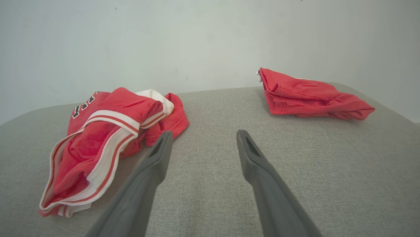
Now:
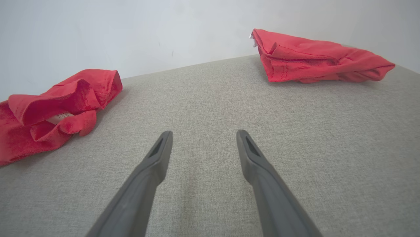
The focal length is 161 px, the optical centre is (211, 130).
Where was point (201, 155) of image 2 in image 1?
[213, 169]
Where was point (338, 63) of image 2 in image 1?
[328, 104]
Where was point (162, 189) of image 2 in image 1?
[181, 193]
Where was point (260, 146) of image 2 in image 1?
hidden
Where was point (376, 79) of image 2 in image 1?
[360, 119]
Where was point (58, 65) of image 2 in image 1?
[84, 77]
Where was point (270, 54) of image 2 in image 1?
[272, 92]
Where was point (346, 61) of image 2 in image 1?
[334, 102]
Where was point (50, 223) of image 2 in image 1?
[84, 215]
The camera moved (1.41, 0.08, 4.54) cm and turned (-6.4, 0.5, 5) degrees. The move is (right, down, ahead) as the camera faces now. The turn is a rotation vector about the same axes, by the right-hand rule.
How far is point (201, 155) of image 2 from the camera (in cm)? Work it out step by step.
Same point in image 1: (213, 169)
Lens distortion: small
Without the rotation = (213, 169) rotated by (6.4, -0.5, -5) degrees = (214, 150)
Disparity in x = 214 - 201 = 13 px
Pixels from centre = 214 - 211 = 3 px
Depth = (focal length * move right - pixels from centre * move ahead) / disparity = (161 * 1.41 - 3 * 4.54) / 13 = (227.01 - 13.62) / 13 = 213.39 / 13 = 16.4 cm
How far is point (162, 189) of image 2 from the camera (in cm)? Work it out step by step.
Same point in image 1: (181, 193)
Lens distortion: small
Without the rotation = (181, 193) rotated by (6.4, -0.5, -5) degrees = (185, 175)
Disparity in x = 185 - 162 = 23 px
Pixels from centre = 185 - 211 = -26 px
Depth = (focal length * move right - pixels from centre * move ahead) / disparity = (161 * 1.41 - (-26) * 4.54) / 23 = (227.01 - (-118.04)) / 23 = 345.05 / 23 = 15.0 cm
